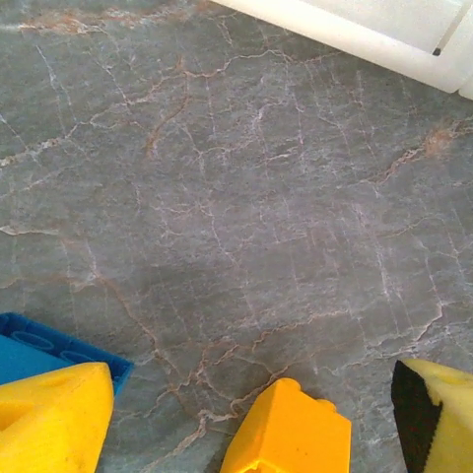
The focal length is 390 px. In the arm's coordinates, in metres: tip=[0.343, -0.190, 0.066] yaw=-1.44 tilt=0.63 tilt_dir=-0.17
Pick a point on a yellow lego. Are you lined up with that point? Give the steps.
Yellow lego: pixel (288, 434)
Spot straight below the gripper: (220, 350)
Offset right in the image ≈ 0.018 m
Offset up in the image ≈ -0.023 m
Image right, in the arm's axes = (cos(yaw), sin(yaw)) = (cos(-1.44), sin(-1.44)) = (0.130, -0.991)
Image up, in the arm's axes = (-sin(yaw), cos(yaw)) = (0.991, 0.130)
Move = offset right × image right + offset up × image up = 0.018 × (0.130, -0.991) + (-0.023) × (0.991, 0.130) = (-0.020, -0.021) m
Goal = tip + move = (0.343, -0.190) + (-0.020, -0.021) = (0.323, -0.211) m
Length of the move = √((-0.020)² + (-0.021)²) = 0.029 m
Lined up (within 0.02 m)? 0.029 ≥ 0.02, so no
